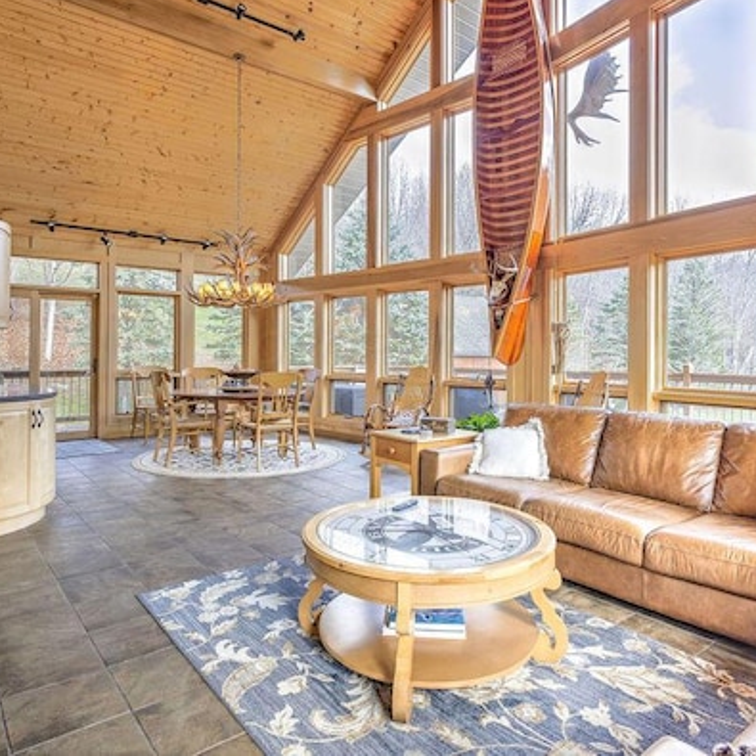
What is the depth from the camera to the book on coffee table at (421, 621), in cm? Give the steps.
Edge pixels: (382, 623), (466, 626)
Physical size across the view ≈ 33.6 cm
Apparent size = √((466 - 382)² + (626 - 623)²) = 84 px
Focal length ≈ 570 px
Depth = focal length · physical size / apparent size = 570 · 33.6 / 84 = 228.0 cm
